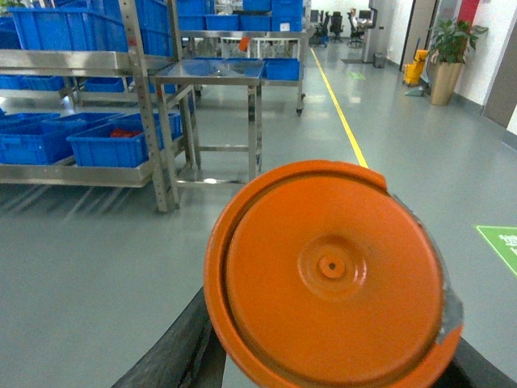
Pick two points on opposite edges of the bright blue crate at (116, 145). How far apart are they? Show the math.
Real span ≈ 35.5 cm
Edges: (71, 144), (144, 146)
Apparent span = √((144 - 71)² + (146 - 144)²) = 73 px
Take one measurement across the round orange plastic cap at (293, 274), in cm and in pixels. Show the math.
Real span ≈ 4.8 cm
Edges: (205, 274), (442, 274)
Apparent span = 442 - 205 = 237 px
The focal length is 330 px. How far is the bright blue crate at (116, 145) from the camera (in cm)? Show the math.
Depth = focal length × real span / apparent span = 330 × 35.5 / 73 = 160.5 cm
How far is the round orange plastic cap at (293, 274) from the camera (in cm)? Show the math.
Depth = focal length × real span / apparent span = 330 × 4.8 / 237 = 6.7 cm
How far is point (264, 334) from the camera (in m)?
0.06
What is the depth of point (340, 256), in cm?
6.6
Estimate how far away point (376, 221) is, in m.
0.07
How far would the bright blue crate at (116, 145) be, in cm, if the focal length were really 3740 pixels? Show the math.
Depth = focal length × real span / apparent span = 3740 × 35.5 / 73 = 1818.8 cm
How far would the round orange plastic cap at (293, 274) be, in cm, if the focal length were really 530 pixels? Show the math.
Depth = focal length × real span / apparent span = 530 × 4.8 / 237 = 10.7 cm
